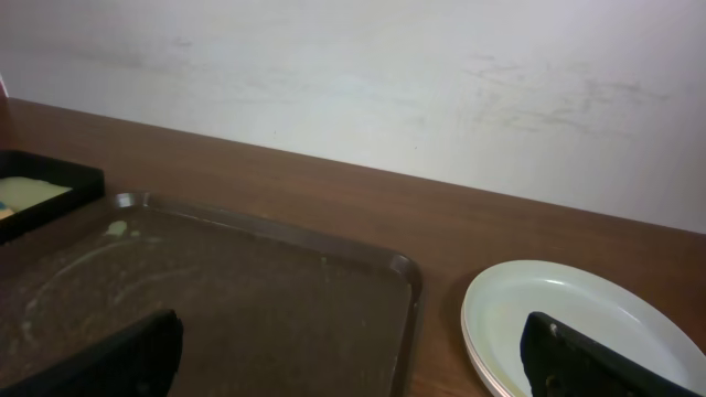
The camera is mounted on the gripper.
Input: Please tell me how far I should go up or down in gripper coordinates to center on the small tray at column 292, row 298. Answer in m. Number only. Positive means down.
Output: 0.161
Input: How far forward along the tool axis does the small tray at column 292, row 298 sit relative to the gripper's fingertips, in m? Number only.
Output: 0.201
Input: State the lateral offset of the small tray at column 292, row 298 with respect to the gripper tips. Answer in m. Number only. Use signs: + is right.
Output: -0.056
